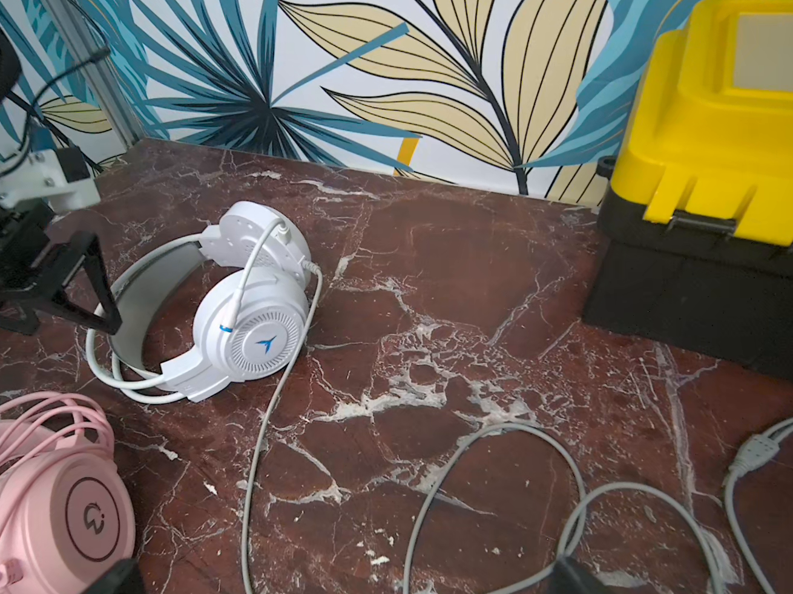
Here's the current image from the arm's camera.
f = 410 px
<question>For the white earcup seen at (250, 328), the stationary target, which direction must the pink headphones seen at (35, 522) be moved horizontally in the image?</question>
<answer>Right</answer>
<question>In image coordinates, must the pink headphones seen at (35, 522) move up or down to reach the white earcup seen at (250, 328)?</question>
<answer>Up</answer>
